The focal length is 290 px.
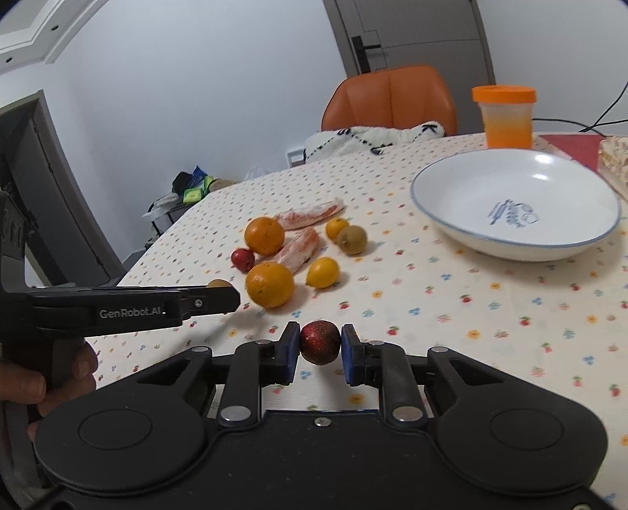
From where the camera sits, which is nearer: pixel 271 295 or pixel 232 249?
pixel 271 295

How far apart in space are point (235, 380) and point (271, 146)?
1863 mm

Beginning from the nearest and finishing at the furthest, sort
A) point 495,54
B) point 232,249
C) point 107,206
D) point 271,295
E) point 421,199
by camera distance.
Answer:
point 271,295, point 421,199, point 232,249, point 495,54, point 107,206

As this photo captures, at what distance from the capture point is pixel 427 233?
259 mm

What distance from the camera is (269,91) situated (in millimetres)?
1546

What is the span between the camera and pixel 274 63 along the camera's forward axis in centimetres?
143.9

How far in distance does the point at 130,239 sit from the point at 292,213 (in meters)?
2.708

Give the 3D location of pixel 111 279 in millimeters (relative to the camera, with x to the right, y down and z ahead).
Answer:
(-2109, 207, 2376)

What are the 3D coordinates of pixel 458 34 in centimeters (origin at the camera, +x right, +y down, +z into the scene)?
(77.2, -127.7, 116.4)

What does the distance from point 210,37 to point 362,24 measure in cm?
93.4

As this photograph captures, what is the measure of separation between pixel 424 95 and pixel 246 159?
133.7 centimetres

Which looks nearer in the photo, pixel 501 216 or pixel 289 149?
pixel 501 216

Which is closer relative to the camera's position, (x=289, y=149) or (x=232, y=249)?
(x=232, y=249)

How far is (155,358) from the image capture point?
219 millimetres

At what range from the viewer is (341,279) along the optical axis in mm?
242

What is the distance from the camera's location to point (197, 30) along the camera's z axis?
130.7 centimetres

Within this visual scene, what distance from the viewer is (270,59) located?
142.5 centimetres

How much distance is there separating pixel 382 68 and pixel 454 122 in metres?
0.947

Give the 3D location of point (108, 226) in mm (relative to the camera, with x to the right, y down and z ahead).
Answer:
(-2098, -324, 2303)

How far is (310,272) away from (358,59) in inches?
63.53

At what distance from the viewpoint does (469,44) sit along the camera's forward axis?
46.63 inches

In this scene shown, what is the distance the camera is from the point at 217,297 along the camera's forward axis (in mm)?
206

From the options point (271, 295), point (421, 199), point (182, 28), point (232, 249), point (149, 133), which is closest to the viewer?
point (271, 295)
